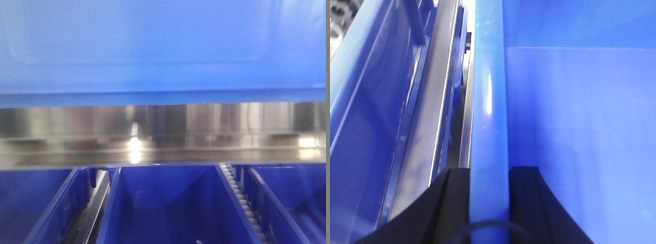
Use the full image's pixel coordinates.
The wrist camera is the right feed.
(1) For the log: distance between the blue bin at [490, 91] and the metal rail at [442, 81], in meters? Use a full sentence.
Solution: The blue bin at [490, 91] and the metal rail at [442, 81] are 0.249 meters apart.
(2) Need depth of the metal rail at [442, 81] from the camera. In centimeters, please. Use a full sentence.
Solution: Looking through the camera, the metal rail at [442, 81] is about 35.9 centimeters away.
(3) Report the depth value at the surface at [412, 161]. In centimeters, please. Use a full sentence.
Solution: The camera is separated from the surface at [412, 161] by 30.0 centimeters.
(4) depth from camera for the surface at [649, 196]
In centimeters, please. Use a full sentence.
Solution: Measured from the camera, the surface at [649, 196] is 26.3 centimeters away.
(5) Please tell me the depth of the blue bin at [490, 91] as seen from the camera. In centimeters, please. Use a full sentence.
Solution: The blue bin at [490, 91] lies at roughly 12.4 centimeters from the camera.
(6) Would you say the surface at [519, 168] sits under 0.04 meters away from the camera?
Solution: No
